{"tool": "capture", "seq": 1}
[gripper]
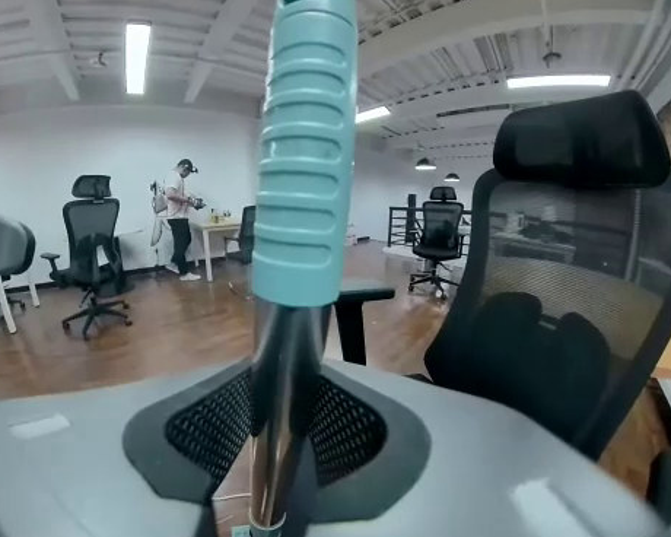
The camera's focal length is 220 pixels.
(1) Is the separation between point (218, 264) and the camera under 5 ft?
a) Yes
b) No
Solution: b) No
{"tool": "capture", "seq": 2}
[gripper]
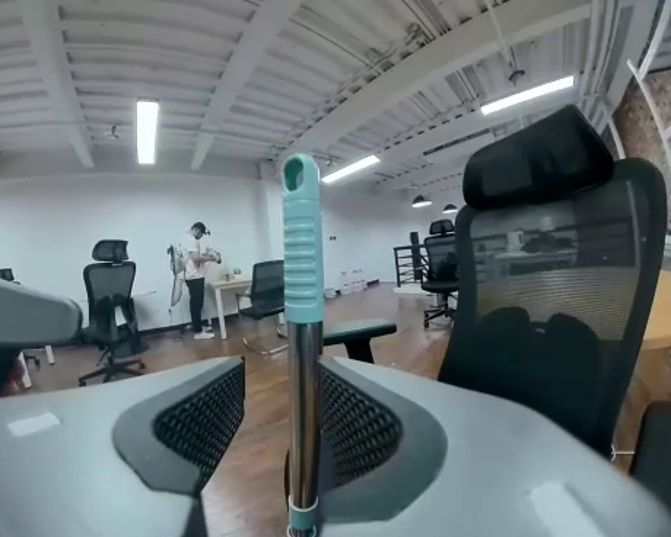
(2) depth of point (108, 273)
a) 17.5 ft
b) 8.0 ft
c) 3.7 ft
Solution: c) 3.7 ft
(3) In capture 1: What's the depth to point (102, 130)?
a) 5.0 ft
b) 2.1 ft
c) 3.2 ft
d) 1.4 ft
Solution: a) 5.0 ft
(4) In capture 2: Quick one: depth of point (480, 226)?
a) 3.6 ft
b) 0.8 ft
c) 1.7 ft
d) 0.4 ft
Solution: c) 1.7 ft
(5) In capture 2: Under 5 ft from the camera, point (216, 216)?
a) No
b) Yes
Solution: a) No
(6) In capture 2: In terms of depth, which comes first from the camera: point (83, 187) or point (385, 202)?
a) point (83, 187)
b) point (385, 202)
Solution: a) point (83, 187)
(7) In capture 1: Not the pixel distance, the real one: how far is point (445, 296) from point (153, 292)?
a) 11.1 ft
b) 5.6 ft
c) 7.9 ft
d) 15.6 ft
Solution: a) 11.1 ft
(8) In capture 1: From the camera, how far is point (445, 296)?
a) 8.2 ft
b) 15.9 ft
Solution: a) 8.2 ft
